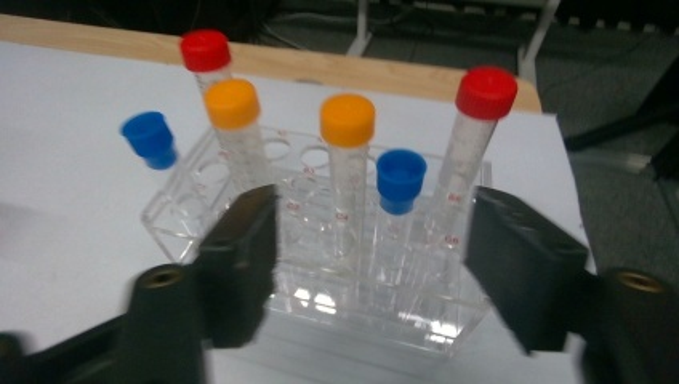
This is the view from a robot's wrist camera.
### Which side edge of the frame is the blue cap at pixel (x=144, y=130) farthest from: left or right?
Right

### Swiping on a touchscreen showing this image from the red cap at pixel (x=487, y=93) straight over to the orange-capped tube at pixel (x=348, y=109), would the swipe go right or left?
Left

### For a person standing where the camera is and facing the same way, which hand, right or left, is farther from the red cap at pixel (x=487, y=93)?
Left

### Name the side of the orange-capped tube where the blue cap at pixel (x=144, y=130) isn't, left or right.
Right

